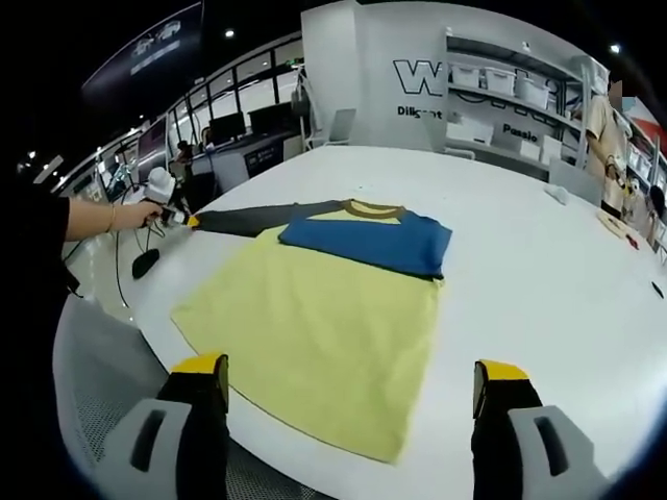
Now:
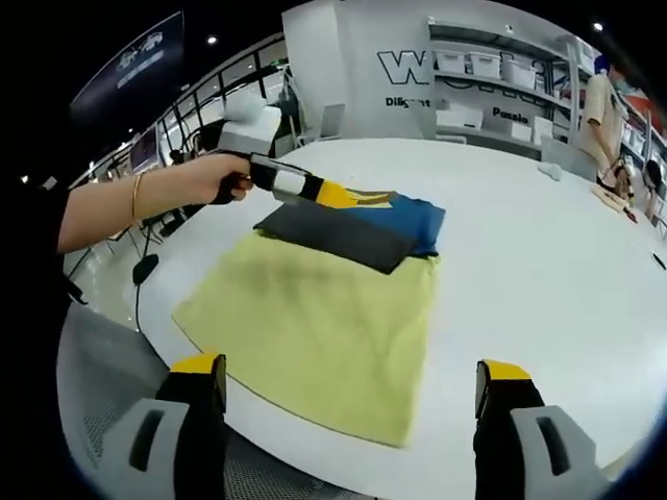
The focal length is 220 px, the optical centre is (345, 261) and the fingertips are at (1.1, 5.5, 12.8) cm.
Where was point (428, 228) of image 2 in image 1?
[435, 249]
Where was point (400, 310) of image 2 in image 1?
[402, 332]
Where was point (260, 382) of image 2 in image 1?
[256, 390]
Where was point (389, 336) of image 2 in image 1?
[388, 356]
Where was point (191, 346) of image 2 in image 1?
[188, 348]
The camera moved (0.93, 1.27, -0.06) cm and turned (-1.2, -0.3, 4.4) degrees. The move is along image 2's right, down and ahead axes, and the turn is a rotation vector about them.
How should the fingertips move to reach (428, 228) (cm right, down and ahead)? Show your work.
Match in image 1: (435, 249)
Lens distortion: small
Without the rotation = (435, 249) rotated by (1.2, 0.3, -4.4) degrees = (435, 237)
Shift in y = 237 - 228 = 9 px, too small to triangulate
Depth: about 32.7 cm
Right of the camera: about 13.2 cm
Down from the camera: about -5.1 cm
Offset = (right, down, depth) - fingertips = (13.2, -5.1, 32.7) - (1.1, 5.5, 12.8) = (12.1, -10.6, 19.9) cm
Is that point where the fingertips would close? no
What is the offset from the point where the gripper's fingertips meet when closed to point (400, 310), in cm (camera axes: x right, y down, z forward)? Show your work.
Match in image 1: (402, 332)
Lens distortion: too large to triangulate
Depth: about 23.7 cm
Right of the camera: about 6.2 cm
Down from the camera: about 5.6 cm
Offset = (right, down, depth) - fingertips = (6.2, 5.6, 23.7) - (1.1, 5.5, 12.8) = (5.1, 0.1, 10.9) cm
Is that point where the fingertips would close? no
